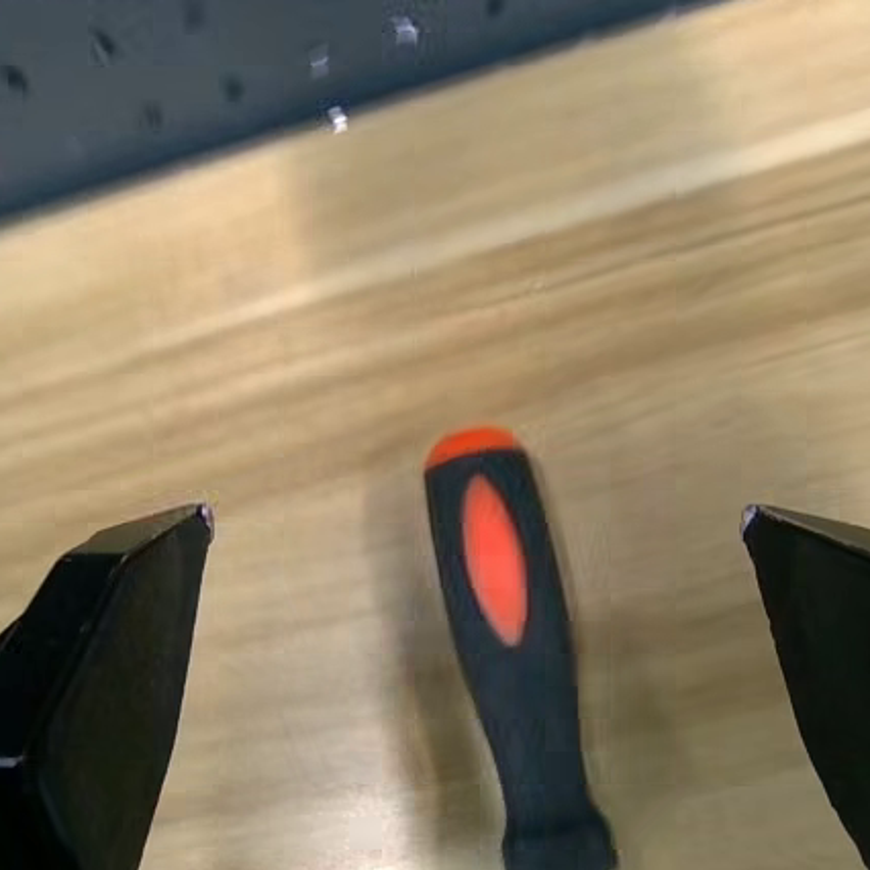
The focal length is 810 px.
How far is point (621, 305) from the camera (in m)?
0.194
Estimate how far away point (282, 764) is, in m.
0.176
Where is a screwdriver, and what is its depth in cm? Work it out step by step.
Position in the image: (509, 634)
Endpoints: (479, 710), (577, 691)
Size in the image = sqrt((577 - 479)^2 + (710 - 691)^2) = 100 px
Real size ≈ 2.0 cm
Distance = focal length * real size / size in the image = 810 * 2.0 / 100 = 16.2 cm
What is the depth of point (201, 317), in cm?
21.8
